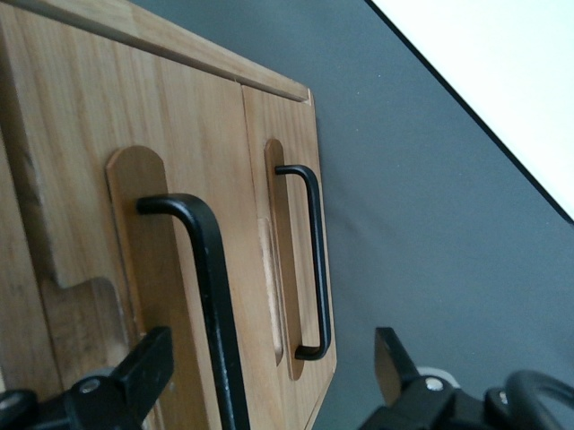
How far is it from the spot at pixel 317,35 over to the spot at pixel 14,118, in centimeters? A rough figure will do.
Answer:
approx. 34 centimeters
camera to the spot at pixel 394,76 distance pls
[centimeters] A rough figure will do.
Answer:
approx. 35 centimeters
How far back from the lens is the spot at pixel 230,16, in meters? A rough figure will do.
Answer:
approx. 0.40 meters
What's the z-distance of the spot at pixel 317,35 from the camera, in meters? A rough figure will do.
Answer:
approx. 0.37 meters
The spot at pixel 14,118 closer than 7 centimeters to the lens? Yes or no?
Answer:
no
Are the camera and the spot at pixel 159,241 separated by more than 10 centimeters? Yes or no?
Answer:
yes
